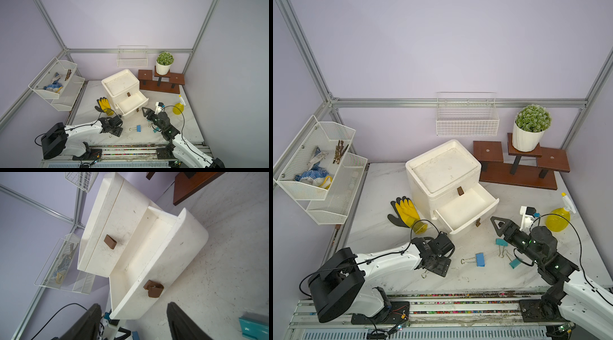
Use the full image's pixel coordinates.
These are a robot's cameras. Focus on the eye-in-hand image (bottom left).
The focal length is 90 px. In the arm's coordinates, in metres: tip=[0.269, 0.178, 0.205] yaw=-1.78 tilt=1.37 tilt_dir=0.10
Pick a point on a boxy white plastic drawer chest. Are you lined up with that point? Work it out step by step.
Boxy white plastic drawer chest: at (116, 230)
Going straight down, the gripper lands at: (220, 326)
Gap right in the image ≈ -0.057 m
Gap up in the image ≈ 0.184 m
Image right, in the arm's axes = (cos(yaw), sin(yaw)) = (cos(-1.78), sin(-1.78)) = (-0.208, -0.978)
Image up, in the arm's axes = (-sin(yaw), cos(yaw)) = (0.978, -0.208)
Move = gap right · image right + gap up · image up = -0.057 · (-0.208, -0.978) + 0.184 · (0.978, -0.208) = (0.192, 0.017) m
Goal = tip + move = (0.269, 0.178) + (0.192, 0.017) = (0.461, 0.195) m
Distance to move = √(0.192² + 0.017²) = 0.193 m
Lined up (within 0.02 m)? 0.193 ≥ 0.02, so no
